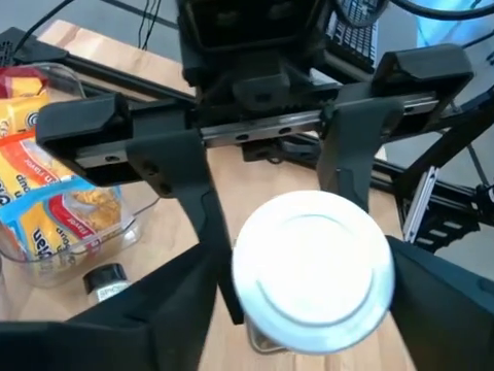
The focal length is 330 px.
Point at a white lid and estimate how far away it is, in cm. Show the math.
Pixel: (312, 270)
Endpoints: (232, 272), (394, 272)
Span in pixels = 394 - 232 = 162 px
Real span ≈ 4.5 cm
Depth = focal length * real span / span in pixels = 330 * 4.5 / 162 = 9.2 cm
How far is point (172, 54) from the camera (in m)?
2.02
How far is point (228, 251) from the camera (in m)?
0.13
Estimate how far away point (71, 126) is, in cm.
12.6
